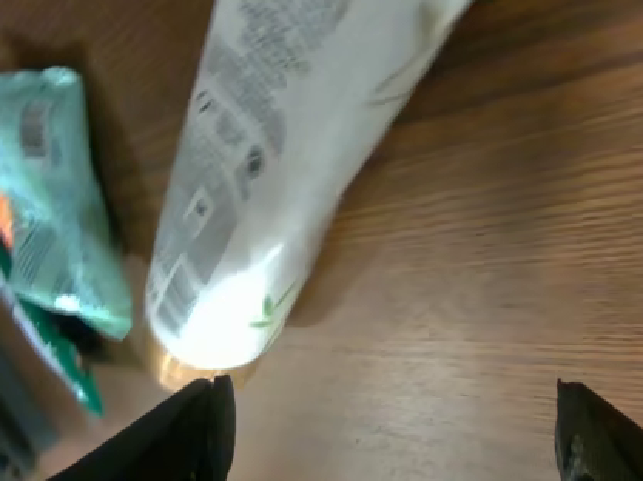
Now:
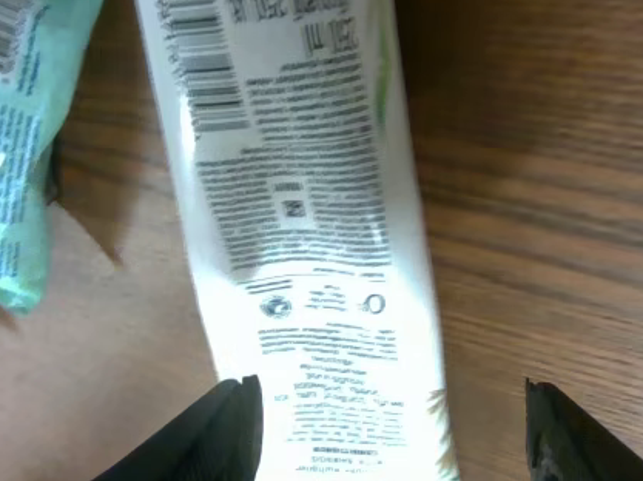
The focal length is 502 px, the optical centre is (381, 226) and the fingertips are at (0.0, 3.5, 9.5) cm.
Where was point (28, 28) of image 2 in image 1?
[48, 123]
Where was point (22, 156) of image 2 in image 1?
[70, 210]
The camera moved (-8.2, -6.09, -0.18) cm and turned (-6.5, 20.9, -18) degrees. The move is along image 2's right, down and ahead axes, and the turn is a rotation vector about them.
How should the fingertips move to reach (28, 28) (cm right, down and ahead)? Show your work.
In image 1: (48, 123)
Lens distortion: small
With the camera's turn undone = (48, 123) rotated by (6.5, -20.9, 18) degrees = (-256, -180)
Shift in x = -256 − 28 = -284 px
Pixels from centre = -256 − 381 = -637 px
Depth = (focal length × move right − pixels from centre × move ahead) ÷ shift = (502 × (-8.2) − (-637) × (-0.18)) ÷ (-284) = (-4116.4 − 114.66) ÷ (-284) = -4231.06 ÷ (-284) = 14.9 cm
Right of the camera ≈ -10.6 cm
Down from the camera ≈ -6.0 cm
From the fingertips = (right, down, depth) − fingertips = (-10.6, -6.0, 14.9) − (0.0, 3.5, 9.5) = (-10.6, -9.5, 5.4) cm
Between the fingers? no
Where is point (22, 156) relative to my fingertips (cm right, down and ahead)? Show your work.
In image 1: (70, 210)
Lens distortion: small
With the camera's turn undone = (70, 210) rotated by (6.5, -20.9, 18) degrees = (-245, -39)
Shift in x = -245 − 22 = -267 px
Pixels from centre = -245 − 381 = -626 px
Depth = (focal length × move right − pixels from centre × move ahead) ÷ shift = (502 × (-8.2) − (-626) × (-0.18)) ÷ (-267) = (-4116.4 − 112.68) ÷ (-267) = -4229.08 ÷ (-267) = 15.8 cm
Right of the camera = (x − centre x) × depth ÷ focal length = (22 − 381) × 15.8 ÷ 502 = -11.3 cm
Down from the camera = (y − centre y) × depth ÷ focal length = (156 − 226) × 15.8 ÷ 502 = -2.2 cm
From the fingertips = (right, down, depth) − fingertips = (-11.3, -2.2, 15.8) − (0.0, 3.5, 9.5) = (-11.3, -5.7, 6.3) cm
Between the fingers? no
